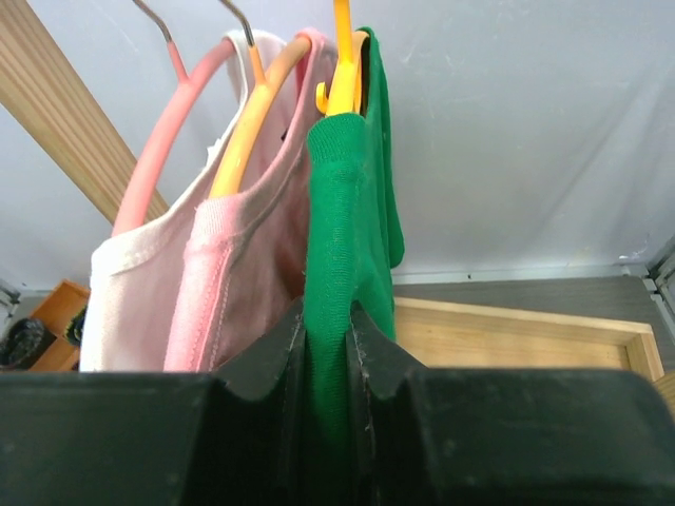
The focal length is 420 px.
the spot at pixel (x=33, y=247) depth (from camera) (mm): 702
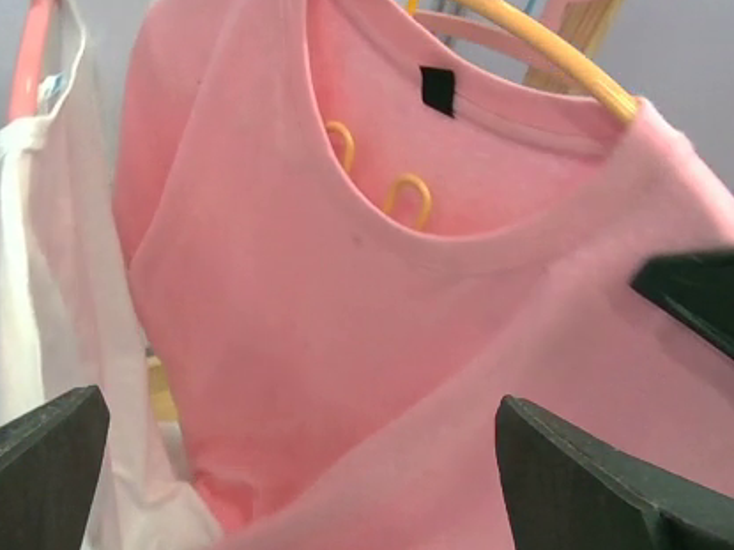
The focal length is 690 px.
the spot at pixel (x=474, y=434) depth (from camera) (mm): 319
